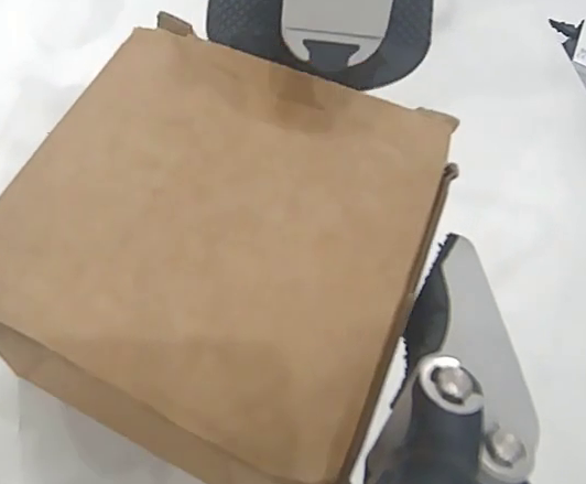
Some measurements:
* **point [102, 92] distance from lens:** 11.4 cm
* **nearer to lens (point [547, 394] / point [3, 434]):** point [3, 434]
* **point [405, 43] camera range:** 14.0 cm
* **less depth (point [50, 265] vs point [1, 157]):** point [50, 265]
